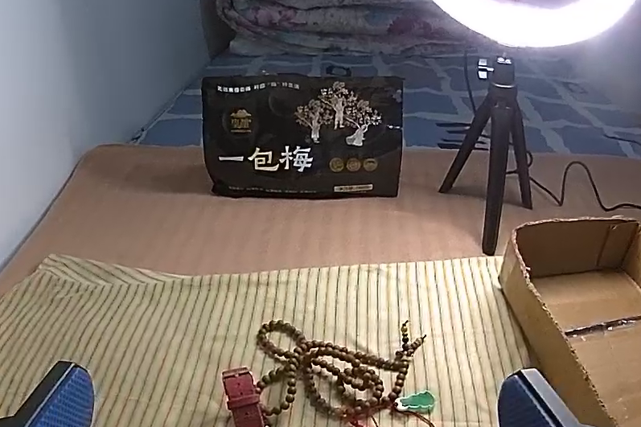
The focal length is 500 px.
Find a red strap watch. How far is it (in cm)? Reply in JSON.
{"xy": [245, 418], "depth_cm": 29.8}
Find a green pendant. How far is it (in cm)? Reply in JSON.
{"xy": [418, 404], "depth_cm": 34.2}
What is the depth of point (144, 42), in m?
0.860
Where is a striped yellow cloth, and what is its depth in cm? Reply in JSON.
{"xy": [129, 318], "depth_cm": 43.3}
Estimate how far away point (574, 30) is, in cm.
39.6
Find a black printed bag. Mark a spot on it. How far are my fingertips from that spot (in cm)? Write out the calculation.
Where the fingertips would meet: pixel (289, 359), depth ≈ 13.1 cm
Black printed bag: pixel (303, 137), depth ≈ 57.1 cm
Ahead = object depth - fingertip depth = 57.1 - 13.1 = 44.0 cm
Right of the fingertips ≈ 1.5 cm
Down from the fingertips ≈ -14.3 cm
Distance = √(ahead² + right² + down²) = √(44.0² + 1.5² + (-14.3)²) = 46.3 cm
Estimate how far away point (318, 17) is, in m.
1.164
